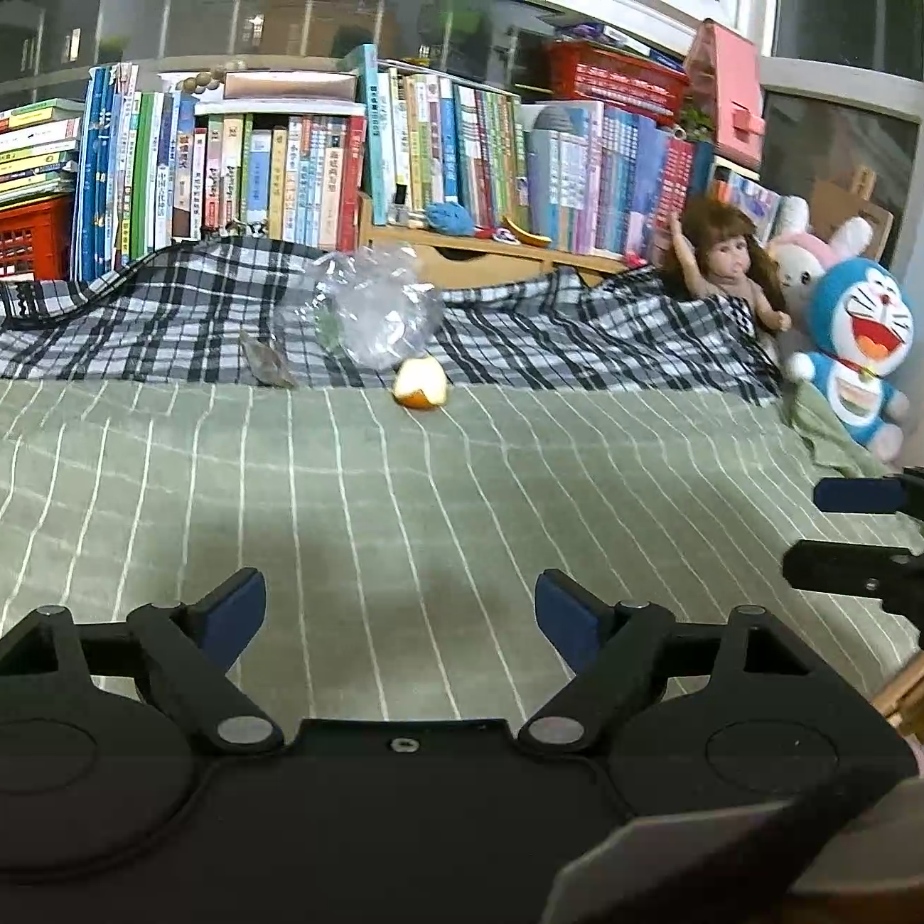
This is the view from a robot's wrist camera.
Would a robot be mistaken if it reported that the orange peel appears left of the doll in the camera image?
Answer:
no
I want a half-size crop that includes the doll. Which half do I discard, left or right?
Answer:
left
